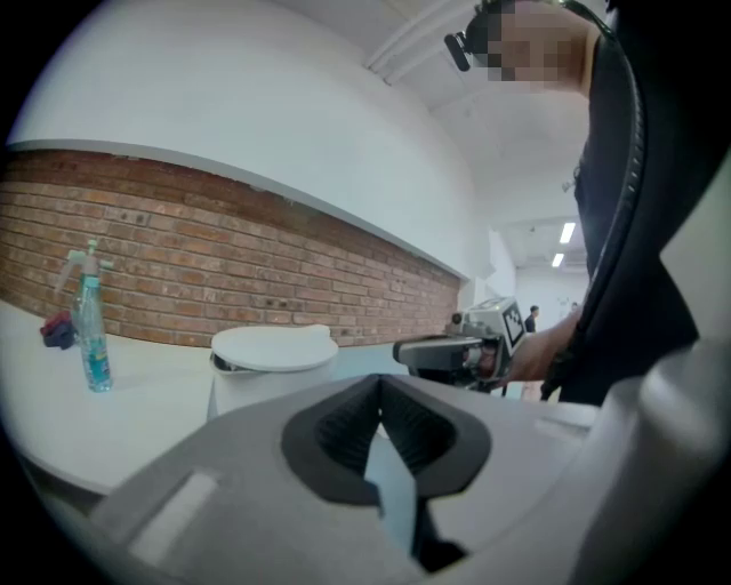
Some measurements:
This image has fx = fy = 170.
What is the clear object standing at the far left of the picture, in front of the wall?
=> It is a clear plastic bottle with a spray head.
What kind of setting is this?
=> It is an indoor room with a white counter against a wall that is partly brick and partly white.
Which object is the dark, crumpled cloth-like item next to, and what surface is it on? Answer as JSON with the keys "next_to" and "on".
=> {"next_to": "spray bottle", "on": "white counter"}
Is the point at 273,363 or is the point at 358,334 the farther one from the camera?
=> point at 358,334
